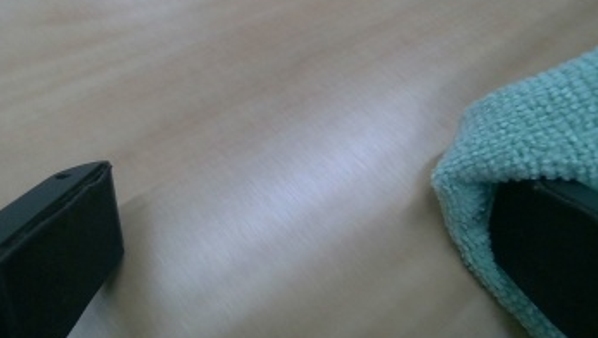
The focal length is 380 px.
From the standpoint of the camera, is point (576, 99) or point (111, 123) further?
point (111, 123)

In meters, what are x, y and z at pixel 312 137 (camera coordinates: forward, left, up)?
(0.110, -0.004, 0.009)

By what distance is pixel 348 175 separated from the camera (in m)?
0.106

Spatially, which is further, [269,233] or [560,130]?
[269,233]

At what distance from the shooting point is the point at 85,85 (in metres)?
0.112

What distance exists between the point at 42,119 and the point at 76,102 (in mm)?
11

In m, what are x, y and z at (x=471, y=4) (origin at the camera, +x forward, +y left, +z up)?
(0.137, -0.061, 0.058)

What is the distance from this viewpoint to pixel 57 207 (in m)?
0.064

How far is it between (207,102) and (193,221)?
1.47 inches

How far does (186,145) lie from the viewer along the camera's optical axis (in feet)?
0.348

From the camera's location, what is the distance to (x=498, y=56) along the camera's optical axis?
0.128m

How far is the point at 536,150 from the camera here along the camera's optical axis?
7.5 cm

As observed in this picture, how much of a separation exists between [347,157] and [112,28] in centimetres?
8.8

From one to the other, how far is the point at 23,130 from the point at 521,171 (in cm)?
12.8

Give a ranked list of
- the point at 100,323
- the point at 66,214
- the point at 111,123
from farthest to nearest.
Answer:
1. the point at 111,123
2. the point at 100,323
3. the point at 66,214

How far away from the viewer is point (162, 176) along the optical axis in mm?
102

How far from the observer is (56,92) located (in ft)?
0.362

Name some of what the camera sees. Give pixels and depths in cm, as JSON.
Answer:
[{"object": "cloth", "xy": [569, 111], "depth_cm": 7.3}]
